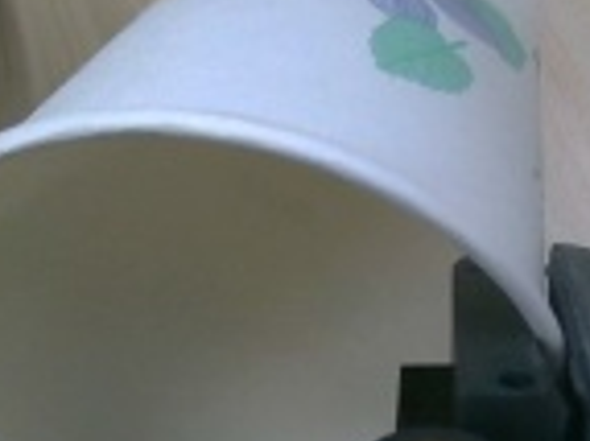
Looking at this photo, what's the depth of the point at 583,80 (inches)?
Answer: 8.1 inches
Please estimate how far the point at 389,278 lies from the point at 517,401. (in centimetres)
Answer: 8.3 centimetres
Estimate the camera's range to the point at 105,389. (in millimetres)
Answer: 121 millimetres
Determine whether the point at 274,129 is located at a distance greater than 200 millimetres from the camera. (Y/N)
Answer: N
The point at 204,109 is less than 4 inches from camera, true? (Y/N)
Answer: Y
